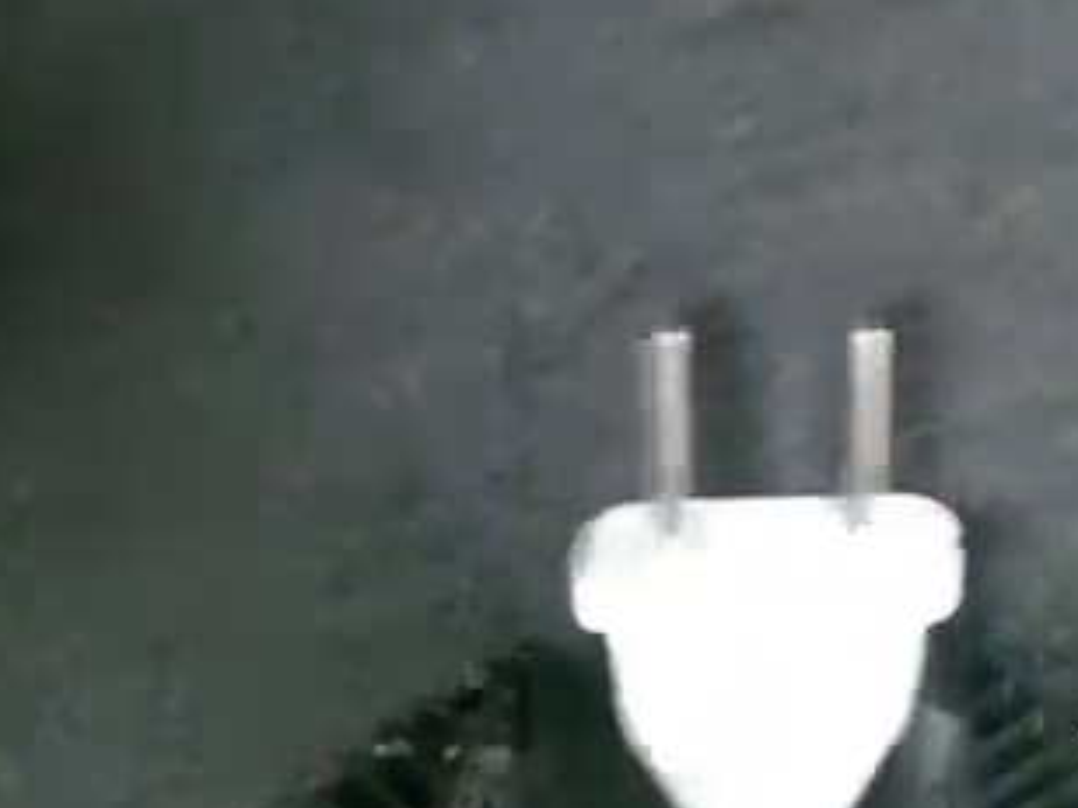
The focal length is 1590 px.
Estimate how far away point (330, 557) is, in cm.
11.3
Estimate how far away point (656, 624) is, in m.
0.108
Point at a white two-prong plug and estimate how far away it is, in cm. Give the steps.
Location: (764, 624)
Edge pixels: (571, 593), (913, 707)
Size in the image = sqrt((913 - 571)^2 + (707 - 593)^2) = 360 px
Physical size ≈ 2.5 cm
Distance from the camera = focal length * physical size / size in the image = 1590 * 2.5 / 360 = 11.0 cm
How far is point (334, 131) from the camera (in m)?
0.098
